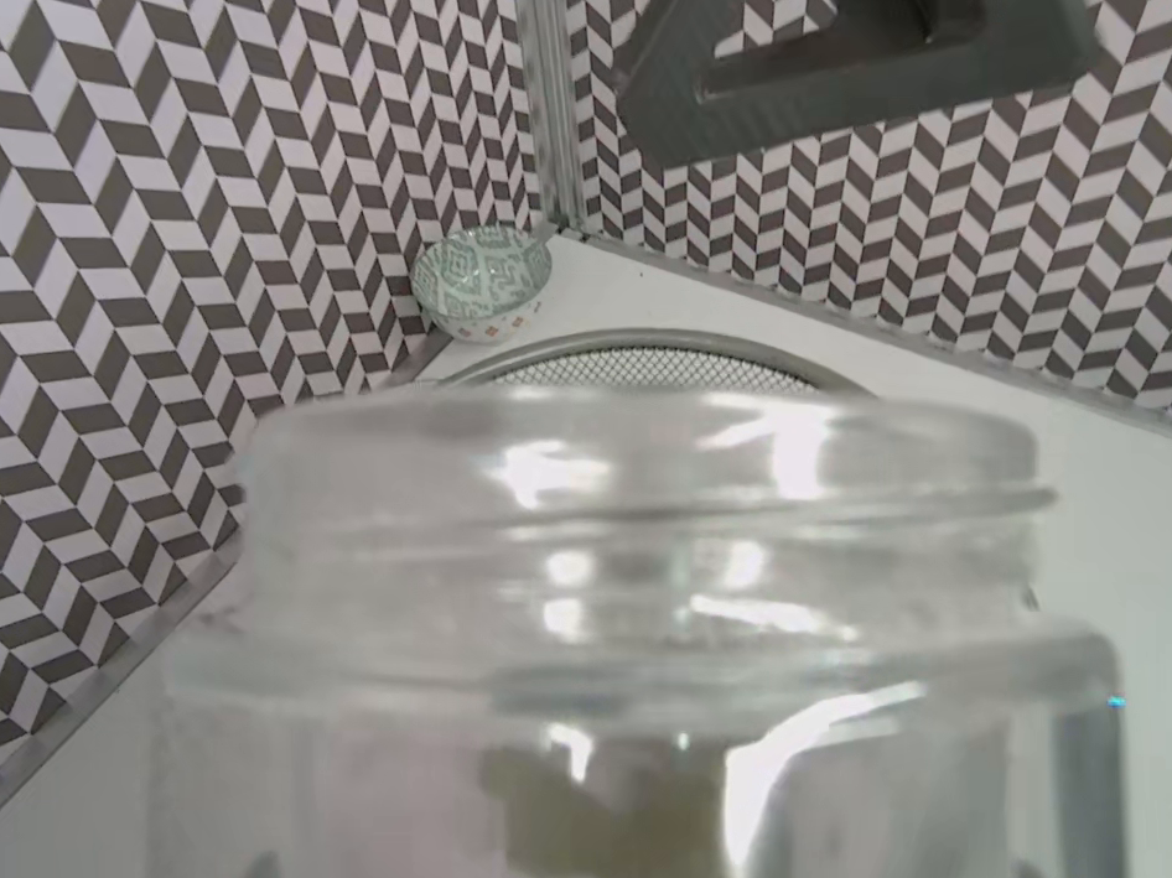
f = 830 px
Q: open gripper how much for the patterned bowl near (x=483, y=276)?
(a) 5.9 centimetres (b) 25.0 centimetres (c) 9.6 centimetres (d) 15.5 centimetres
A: (c) 9.6 centimetres
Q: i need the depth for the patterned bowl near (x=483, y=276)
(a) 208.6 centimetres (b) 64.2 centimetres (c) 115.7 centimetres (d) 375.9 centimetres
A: (b) 64.2 centimetres
